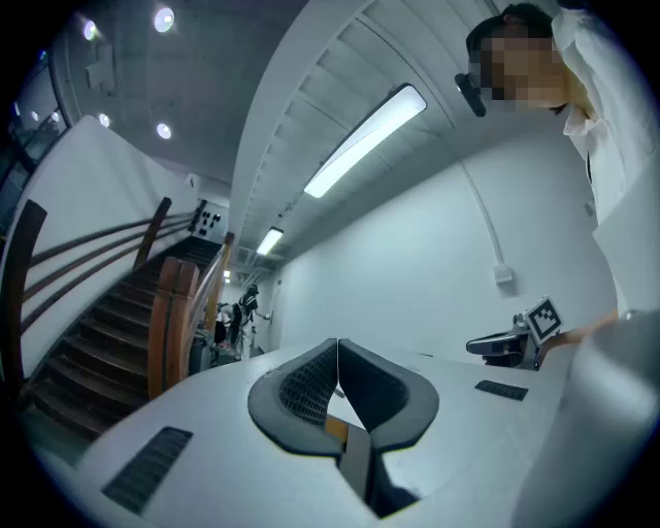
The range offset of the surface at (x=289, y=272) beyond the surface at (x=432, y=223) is 2.02 metres.
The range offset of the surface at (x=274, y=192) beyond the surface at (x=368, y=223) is 0.36 metres.
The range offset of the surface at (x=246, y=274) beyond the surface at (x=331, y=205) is 2.83 metres.
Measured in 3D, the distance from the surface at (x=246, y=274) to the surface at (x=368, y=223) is 4.82 metres.
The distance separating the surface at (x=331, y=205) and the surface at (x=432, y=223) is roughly 1.42 metres.
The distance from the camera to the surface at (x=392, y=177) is 1.39 metres.
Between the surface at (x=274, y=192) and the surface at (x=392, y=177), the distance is 1.44 metres.
